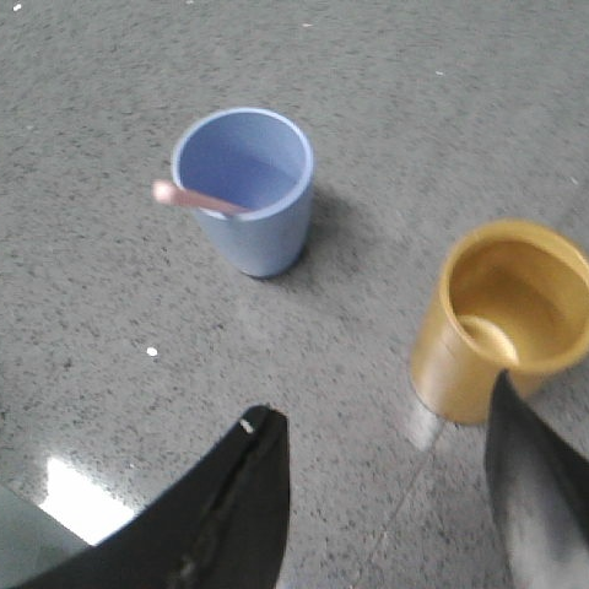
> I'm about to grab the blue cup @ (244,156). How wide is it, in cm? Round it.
Roughly 7 cm.
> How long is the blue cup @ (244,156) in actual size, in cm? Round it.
Maybe 11 cm.
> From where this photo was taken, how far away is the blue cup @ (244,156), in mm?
The camera is 388 mm from the blue cup @ (244,156).
